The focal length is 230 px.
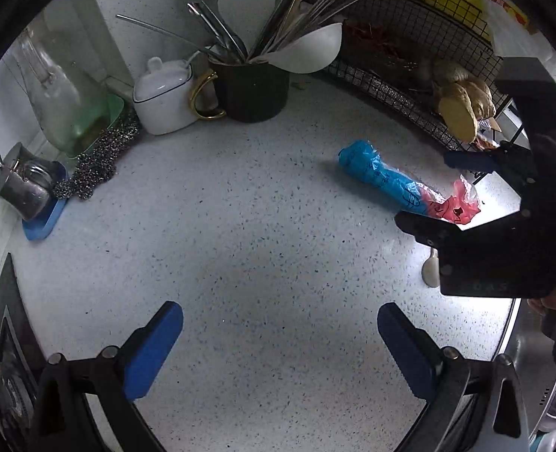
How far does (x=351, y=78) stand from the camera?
0.806 ft

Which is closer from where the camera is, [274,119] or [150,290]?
[150,290]

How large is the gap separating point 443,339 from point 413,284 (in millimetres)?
71

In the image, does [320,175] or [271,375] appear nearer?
[271,375]

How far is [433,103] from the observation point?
21.1cm

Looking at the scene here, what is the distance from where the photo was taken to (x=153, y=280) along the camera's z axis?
0.605 ft

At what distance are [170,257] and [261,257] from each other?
0.278 ft

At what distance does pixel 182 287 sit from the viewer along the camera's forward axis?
0.601 feet

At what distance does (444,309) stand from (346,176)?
172 mm

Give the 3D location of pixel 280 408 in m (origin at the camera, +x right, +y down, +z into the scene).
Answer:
(0.002, 0.152, 0.146)

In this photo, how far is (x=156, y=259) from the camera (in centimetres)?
19.1

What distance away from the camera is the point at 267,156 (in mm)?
231

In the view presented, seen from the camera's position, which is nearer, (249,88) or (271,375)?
(271,375)

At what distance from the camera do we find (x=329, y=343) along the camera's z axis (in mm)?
167

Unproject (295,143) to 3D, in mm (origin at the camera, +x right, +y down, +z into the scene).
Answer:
(19, -90, 237)

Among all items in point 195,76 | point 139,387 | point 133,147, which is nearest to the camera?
point 139,387

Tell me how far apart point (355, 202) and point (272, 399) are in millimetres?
195

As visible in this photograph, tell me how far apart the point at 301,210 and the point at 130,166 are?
8.29 inches

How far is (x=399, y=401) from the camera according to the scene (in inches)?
5.62

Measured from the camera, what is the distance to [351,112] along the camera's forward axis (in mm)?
258

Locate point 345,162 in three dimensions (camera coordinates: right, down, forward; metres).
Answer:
(0.068, -0.064, 0.217)

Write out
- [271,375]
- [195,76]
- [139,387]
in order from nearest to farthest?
[139,387]
[271,375]
[195,76]

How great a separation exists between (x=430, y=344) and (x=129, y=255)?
0.798 ft
